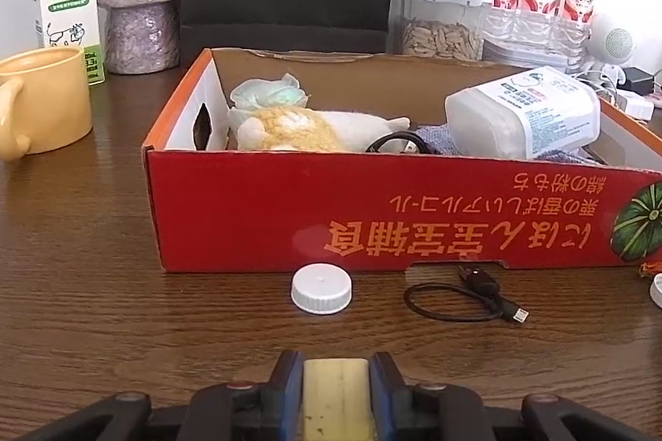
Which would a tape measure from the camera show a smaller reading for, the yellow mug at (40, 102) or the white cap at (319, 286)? The white cap.
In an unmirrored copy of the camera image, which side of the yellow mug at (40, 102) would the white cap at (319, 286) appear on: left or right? Right.
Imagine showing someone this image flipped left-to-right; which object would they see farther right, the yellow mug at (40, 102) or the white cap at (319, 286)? The yellow mug.
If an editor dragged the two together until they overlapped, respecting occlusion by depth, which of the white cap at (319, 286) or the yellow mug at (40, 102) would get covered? The yellow mug.
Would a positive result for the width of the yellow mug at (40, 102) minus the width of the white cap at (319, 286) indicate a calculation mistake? No.
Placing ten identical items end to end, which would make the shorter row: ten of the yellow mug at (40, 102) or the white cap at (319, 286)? The white cap.
